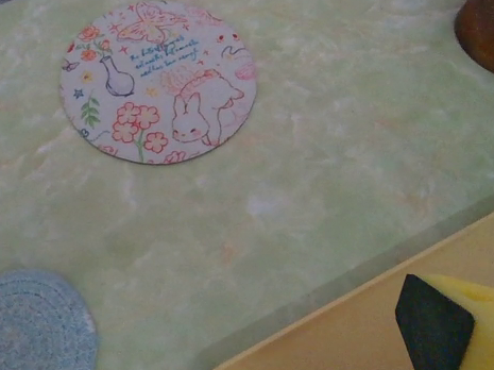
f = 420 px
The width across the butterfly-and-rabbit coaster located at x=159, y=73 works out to 17.2 cm.
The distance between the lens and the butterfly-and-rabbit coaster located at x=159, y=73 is 37.7 cm.
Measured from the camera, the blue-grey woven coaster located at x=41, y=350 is 26.5 cm away.
